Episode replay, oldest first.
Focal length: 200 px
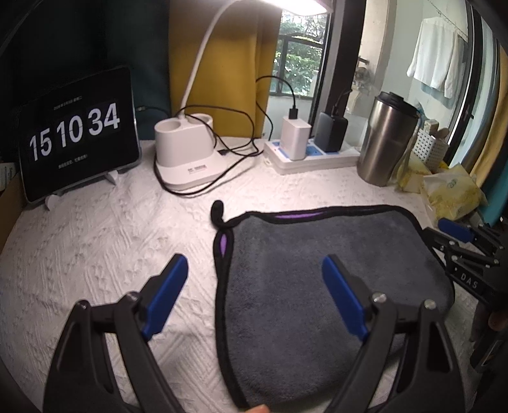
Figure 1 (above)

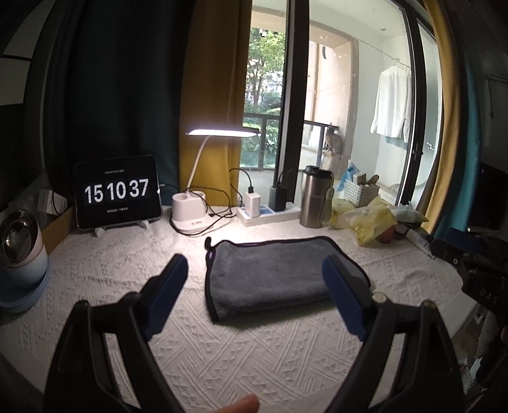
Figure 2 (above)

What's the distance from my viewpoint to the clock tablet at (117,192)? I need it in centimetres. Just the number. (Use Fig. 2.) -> 42.5
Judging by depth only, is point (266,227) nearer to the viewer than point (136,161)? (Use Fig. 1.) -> yep
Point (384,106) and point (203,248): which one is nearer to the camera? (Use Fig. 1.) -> point (203,248)
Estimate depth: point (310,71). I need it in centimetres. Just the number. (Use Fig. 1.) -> 165.9
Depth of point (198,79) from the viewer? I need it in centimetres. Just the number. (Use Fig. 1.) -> 23.6
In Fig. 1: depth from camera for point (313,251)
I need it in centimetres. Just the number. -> 19.2
